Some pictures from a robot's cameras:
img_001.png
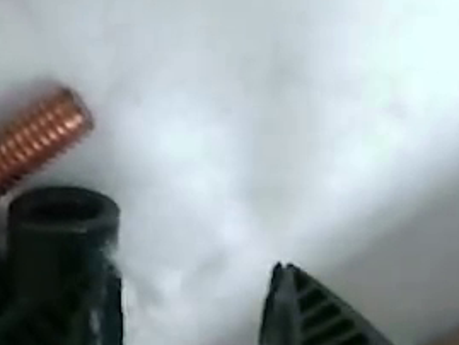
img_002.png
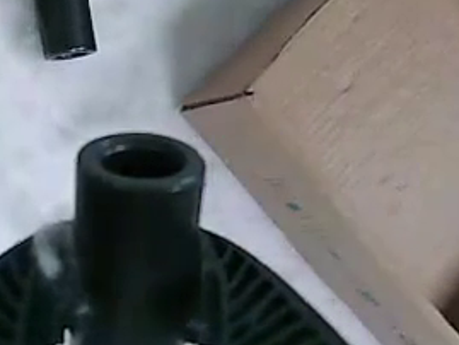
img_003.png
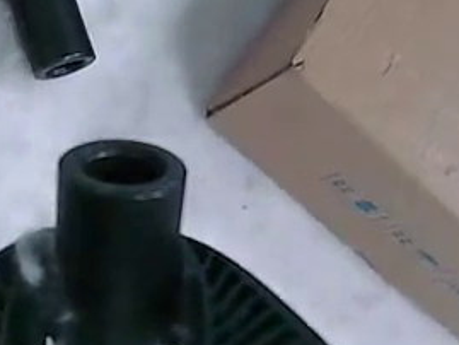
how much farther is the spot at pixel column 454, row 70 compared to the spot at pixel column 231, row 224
1.6 inches
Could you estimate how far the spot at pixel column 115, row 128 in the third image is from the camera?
8.4 inches
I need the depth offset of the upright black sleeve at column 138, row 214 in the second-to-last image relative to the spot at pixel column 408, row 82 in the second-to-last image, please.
-7.5 inches
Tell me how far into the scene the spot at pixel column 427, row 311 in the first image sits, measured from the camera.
5.5 inches
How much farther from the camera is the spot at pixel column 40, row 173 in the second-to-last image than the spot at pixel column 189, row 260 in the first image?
4.5 inches
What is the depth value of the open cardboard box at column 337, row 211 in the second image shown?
9.3 inches
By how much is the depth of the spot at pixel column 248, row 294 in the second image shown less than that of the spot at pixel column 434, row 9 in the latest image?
5.7 inches
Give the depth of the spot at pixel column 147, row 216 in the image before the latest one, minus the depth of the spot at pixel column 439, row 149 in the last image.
-5.4 inches
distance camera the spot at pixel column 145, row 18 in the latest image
8.8 inches
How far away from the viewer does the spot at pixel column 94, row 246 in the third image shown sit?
4.5 inches
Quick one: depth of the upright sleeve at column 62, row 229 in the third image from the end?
4.6 inches
